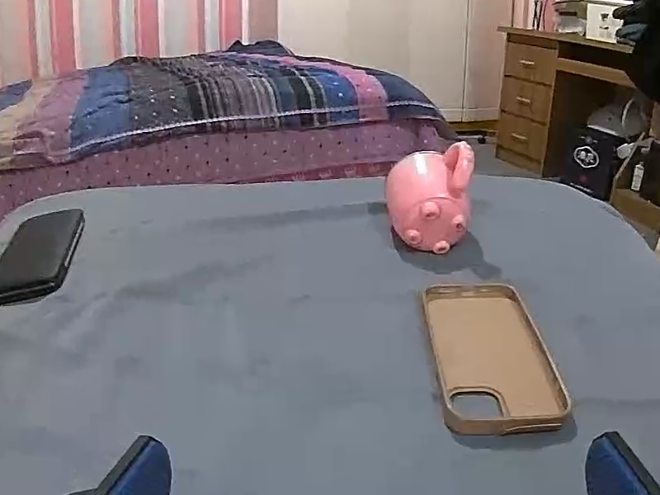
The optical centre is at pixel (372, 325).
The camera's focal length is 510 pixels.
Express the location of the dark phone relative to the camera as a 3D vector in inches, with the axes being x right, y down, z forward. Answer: [-12.2, -1.3, 15.3]
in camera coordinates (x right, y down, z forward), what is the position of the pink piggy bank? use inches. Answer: [1.8, -3.2, 16.9]
